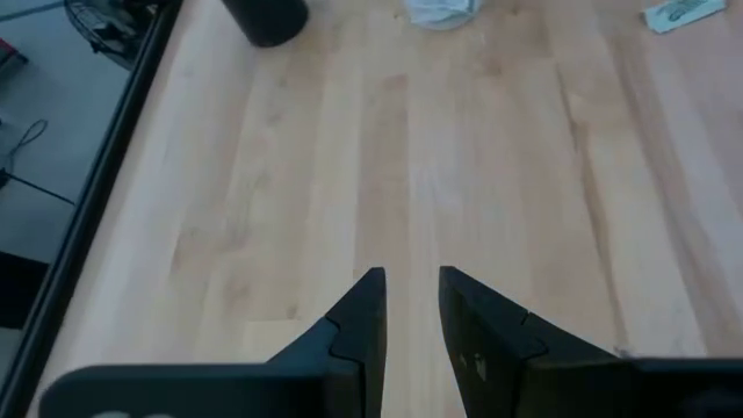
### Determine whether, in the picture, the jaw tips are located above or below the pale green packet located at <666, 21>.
Below

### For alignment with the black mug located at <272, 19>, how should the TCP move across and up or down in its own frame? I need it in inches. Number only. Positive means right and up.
[-5.2, 4.7]

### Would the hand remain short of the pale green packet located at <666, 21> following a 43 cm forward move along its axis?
No

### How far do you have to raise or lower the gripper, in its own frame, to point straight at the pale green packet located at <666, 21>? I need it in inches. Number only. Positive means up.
4.1

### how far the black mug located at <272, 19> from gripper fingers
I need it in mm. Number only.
431

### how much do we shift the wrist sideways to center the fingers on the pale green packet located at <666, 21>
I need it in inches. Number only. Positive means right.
10.0

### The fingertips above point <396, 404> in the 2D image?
Yes

